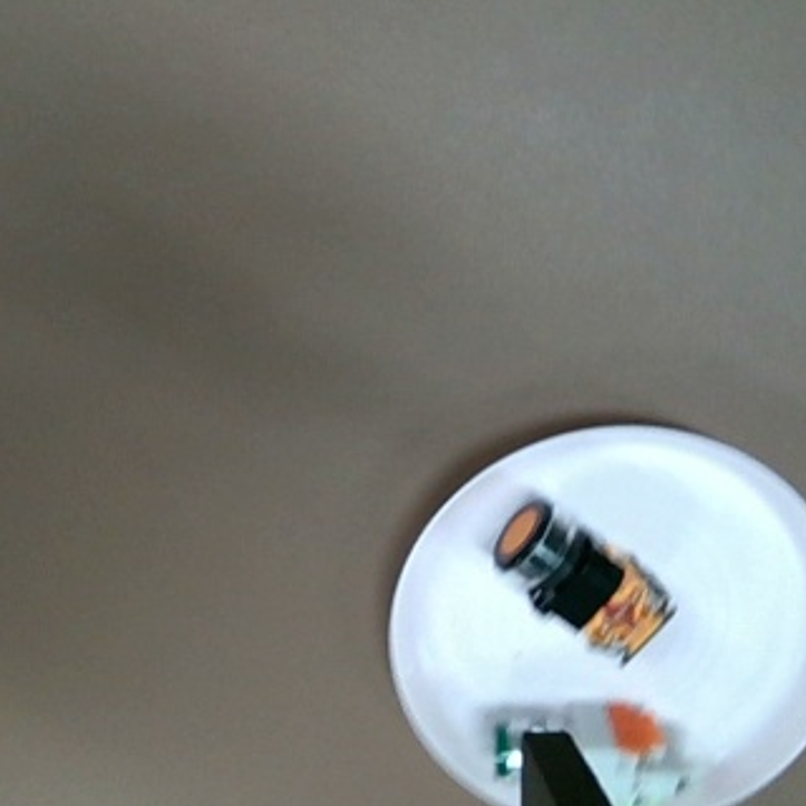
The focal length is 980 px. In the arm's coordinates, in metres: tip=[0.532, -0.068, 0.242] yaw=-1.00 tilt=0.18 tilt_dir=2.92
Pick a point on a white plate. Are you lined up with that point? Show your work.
White plate: at (741, 671)
Going straight down, the gripper lands at: (343, 396)
Gap right in the picture: about 0.168 m
Gap up in the picture: about -0.114 m
Picture right, in the arm's axes = (cos(yaw), sin(yaw)) = (cos(-1.00), sin(-1.00)) = (0.540, -0.841)
Picture up, in the arm's axes = (-sin(yaw), cos(yaw)) = (0.841, 0.540)
Move = gap right * picture right + gap up * picture up = 0.168 * (0.540, -0.841) + (-0.114) * (0.841, 0.540) = (-0.005, -0.203) m
Target = tip + move = (0.532, -0.068) + (-0.005, -0.203) = (0.527, -0.271) m
Length of the move = sqrt((-0.005)^2 + (-0.203)^2) = 0.203 m
Lined up (within 0.02 m)? 0.203 >= 0.02, so no
